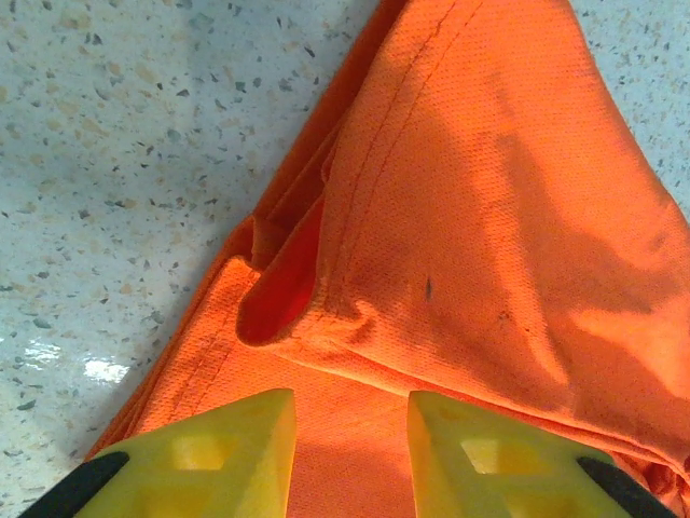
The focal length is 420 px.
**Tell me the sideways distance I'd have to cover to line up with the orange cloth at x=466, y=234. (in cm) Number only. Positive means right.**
3.9

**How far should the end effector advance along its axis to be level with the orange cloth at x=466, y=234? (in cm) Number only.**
6.6

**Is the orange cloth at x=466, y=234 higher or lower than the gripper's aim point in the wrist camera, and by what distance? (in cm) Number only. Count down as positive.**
-1.4

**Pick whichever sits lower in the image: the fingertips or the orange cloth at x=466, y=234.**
the fingertips

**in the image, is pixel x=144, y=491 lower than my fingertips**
yes

